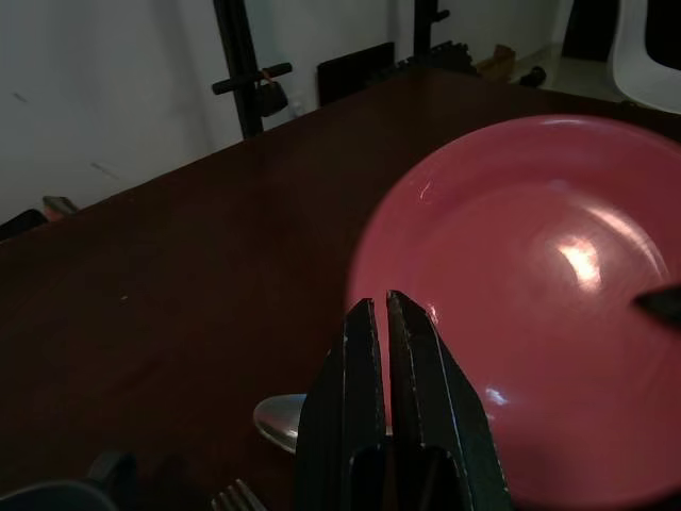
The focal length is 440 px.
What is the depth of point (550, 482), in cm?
15.1
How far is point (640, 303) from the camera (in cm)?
18.2
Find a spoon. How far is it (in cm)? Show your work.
Position in the image: (283, 417)
Edge pixels: (272, 442), (281, 395)
Size in the image = sqrt((281 - 272)^2 + (442 - 395)^2) = 48 px
Physical size: about 2.7 cm
Depth = focal length * physical size / size in the image = 440 * 2.7 / 48 = 24.8 cm
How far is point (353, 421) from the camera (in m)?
0.07
